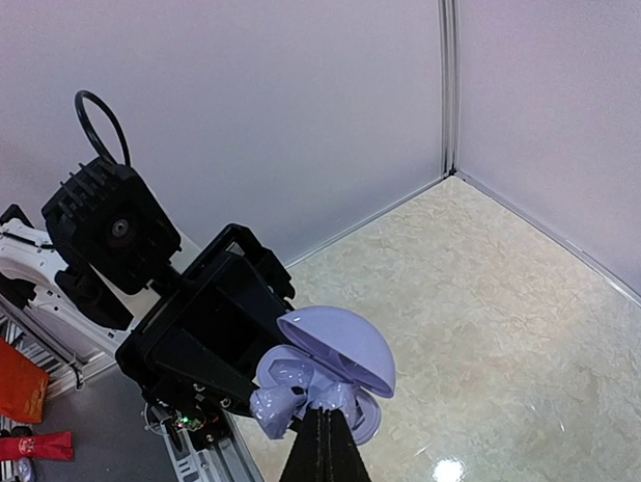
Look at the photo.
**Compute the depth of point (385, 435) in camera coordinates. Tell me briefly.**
Looks like 45.2 centimetres.

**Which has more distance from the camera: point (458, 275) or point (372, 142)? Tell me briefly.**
Point (372, 142) is further away.

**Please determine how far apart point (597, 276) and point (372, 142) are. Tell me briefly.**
That's roughly 54.8 centimetres.

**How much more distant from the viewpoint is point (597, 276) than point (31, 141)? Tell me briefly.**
Looks like 16.5 centimetres.

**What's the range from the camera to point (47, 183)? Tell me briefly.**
42.7 centimetres, roughly.

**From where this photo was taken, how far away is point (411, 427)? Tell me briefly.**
It's 45.2 centimetres away.

